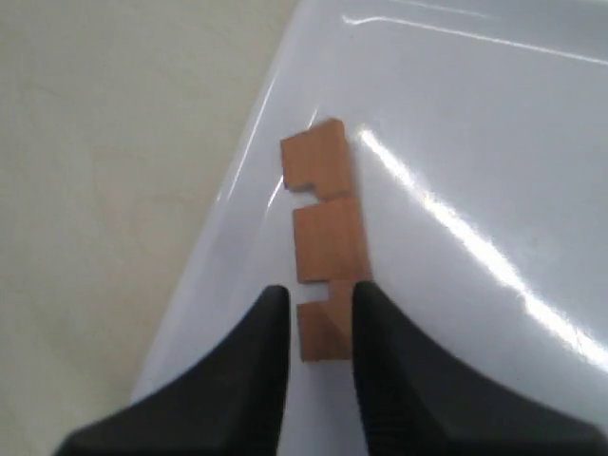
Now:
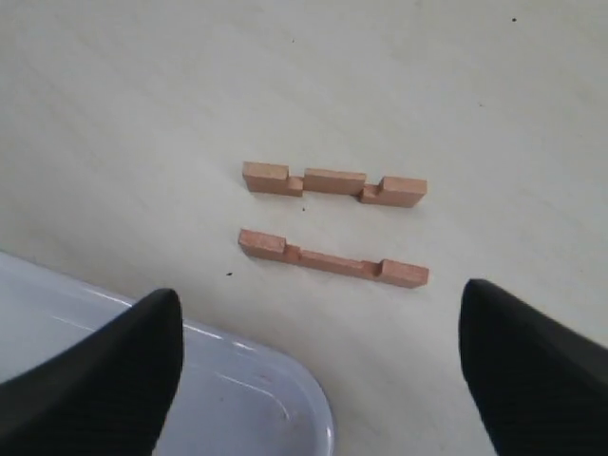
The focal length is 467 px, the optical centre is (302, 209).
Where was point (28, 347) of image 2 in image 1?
[483, 82]
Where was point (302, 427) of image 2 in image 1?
out of view
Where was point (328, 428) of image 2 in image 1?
out of view
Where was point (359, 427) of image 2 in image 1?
out of view
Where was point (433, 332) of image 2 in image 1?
out of view
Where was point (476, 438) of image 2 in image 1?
out of view
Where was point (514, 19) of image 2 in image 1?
out of view
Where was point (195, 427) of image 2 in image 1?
out of view
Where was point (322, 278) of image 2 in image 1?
out of view
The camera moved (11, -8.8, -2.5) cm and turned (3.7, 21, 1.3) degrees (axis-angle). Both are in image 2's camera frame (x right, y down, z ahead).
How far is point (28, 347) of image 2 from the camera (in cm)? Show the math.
In image 1: (483, 82)
Lens distortion: small
Without the rotation = (483, 82) rotated by (-3.7, -21, -1.3) degrees = (300, 120)
Disparity in x = 300 - 28 = 272 px
Pixels from centre = 300 - 302 = -2 px
Depth = (focal length * move right - pixels from centre * move ahead) / disparity = (467 * 11 - (-2) * (-2.5)) / 272 = (5137 - 5) / 272 = 5132 / 272 = 18.9 cm
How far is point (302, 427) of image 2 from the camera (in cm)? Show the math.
In image 1: out of view, so can't triangulate
Depth: about 18.7 cm
